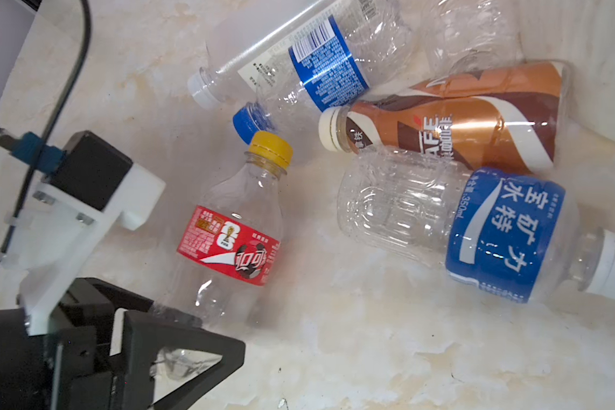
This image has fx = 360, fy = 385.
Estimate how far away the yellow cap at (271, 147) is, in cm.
25.4
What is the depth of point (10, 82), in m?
0.56
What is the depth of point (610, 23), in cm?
16.2
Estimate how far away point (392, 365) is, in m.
0.24
